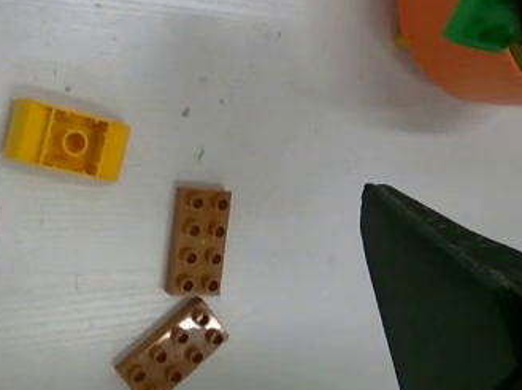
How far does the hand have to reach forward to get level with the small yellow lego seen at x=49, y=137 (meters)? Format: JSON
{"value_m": 0.116}

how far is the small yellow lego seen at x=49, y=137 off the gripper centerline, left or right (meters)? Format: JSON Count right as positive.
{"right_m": -0.069}

